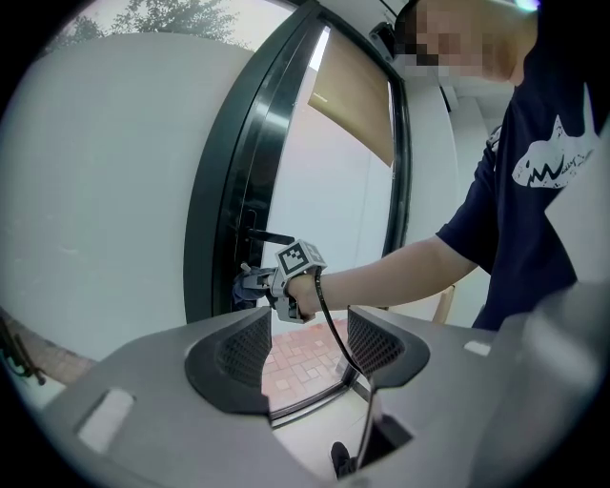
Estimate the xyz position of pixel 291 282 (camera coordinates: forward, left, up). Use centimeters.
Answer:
(27.5, 3.2, -8.1)

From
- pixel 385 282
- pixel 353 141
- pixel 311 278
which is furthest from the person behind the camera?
pixel 353 141

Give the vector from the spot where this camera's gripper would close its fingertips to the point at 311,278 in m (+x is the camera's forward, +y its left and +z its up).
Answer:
(0.163, 0.001, -0.019)

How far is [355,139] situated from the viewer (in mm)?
529

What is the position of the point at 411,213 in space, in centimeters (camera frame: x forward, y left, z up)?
(76.7, -64.0, 17.6)

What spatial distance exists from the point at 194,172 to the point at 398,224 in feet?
3.091

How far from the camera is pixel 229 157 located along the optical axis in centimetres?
25.8

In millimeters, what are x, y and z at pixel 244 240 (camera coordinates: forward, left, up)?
(331, 152, 2)

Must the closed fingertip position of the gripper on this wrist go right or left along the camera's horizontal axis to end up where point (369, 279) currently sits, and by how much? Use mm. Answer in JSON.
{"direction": "right", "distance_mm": 100}

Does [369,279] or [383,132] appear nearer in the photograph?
[369,279]

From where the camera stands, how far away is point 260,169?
1.078 ft

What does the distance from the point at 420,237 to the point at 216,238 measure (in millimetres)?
963

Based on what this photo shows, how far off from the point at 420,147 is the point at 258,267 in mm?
1174

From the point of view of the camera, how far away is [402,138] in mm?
736

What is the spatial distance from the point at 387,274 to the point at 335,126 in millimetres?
556

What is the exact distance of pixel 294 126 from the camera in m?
0.381

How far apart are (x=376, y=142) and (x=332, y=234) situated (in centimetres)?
54.0

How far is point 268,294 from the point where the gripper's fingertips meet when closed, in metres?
0.244

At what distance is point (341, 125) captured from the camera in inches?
18.56

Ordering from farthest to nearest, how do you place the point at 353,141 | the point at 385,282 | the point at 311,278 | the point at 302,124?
the point at 353,141 → the point at 302,124 → the point at 311,278 → the point at 385,282

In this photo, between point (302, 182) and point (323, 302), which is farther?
point (302, 182)

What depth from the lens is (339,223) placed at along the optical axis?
1.761 feet

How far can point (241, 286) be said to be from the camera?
0.333m

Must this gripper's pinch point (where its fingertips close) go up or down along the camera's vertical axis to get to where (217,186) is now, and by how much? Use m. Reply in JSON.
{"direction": "up", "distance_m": 0.167}

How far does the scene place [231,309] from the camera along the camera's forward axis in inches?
13.08

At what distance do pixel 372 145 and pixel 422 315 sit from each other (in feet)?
3.103
